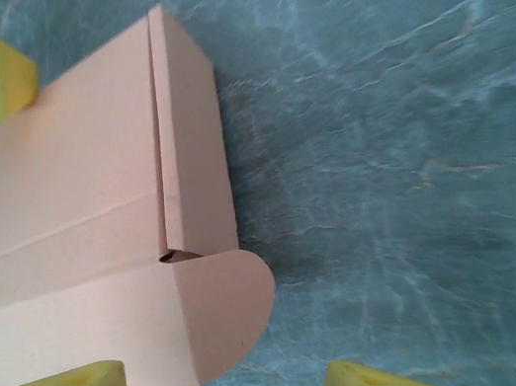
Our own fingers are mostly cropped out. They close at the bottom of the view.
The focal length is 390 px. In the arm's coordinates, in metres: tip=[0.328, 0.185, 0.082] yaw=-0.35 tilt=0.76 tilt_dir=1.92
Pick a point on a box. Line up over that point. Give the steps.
Box: pixel (71, 227)
Going straight down, the gripper lands at: (315, 338)
Error right in the image: about -0.079 m
Error up in the image: about 0.044 m
Image right, in the arm's axes = (cos(yaw), sin(yaw)) = (cos(-0.35), sin(-0.35)) = (0.939, -0.343)
Image up, in the arm's axes = (-sin(yaw), cos(yaw)) = (0.343, 0.939)
Move = error right * image right + error up * image up = -0.079 * (0.939, -0.343) + 0.044 * (0.343, 0.939) = (-0.059, 0.068) m
Target = tip + move = (0.328, 0.185) + (-0.059, 0.068) = (0.269, 0.253) m
Length of the move = sqrt((-0.059)^2 + 0.068^2) = 0.090 m
Lined up before moving (within 0.02 m)? 0.090 >= 0.02, so no
